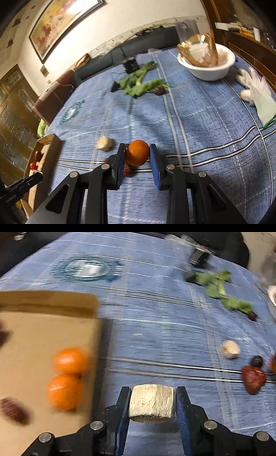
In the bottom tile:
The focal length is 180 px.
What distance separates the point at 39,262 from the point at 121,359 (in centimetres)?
31.9

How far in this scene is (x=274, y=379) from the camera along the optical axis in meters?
0.228

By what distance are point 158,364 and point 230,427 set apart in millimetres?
120

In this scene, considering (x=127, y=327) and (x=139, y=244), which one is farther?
(x=139, y=244)

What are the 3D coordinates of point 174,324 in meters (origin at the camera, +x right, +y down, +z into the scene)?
(0.057, -0.029, 0.265)

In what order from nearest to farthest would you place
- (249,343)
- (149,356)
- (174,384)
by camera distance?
1. (174,384)
2. (149,356)
3. (249,343)

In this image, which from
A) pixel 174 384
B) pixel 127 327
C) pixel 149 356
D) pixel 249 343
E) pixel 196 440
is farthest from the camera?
pixel 249 343

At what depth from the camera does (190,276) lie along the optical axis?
0.365m

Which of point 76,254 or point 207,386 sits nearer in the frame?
point 207,386

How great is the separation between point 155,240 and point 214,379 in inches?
20.84

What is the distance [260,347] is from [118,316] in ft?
0.851

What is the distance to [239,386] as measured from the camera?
211mm

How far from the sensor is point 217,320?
293 mm

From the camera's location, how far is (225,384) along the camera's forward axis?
210 mm

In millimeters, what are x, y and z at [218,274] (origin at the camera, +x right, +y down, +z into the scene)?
(217, -192, 417)

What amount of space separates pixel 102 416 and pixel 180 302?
0.268m

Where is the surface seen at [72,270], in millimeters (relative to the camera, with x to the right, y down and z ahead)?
(-140, -151, 324)

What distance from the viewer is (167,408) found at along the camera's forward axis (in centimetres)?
10.4

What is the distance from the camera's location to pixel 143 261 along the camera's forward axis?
404 mm

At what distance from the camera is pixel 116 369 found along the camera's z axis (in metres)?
0.201

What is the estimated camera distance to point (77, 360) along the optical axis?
0.162 metres

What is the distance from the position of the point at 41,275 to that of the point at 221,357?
1.195 ft

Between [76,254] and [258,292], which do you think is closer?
[76,254]
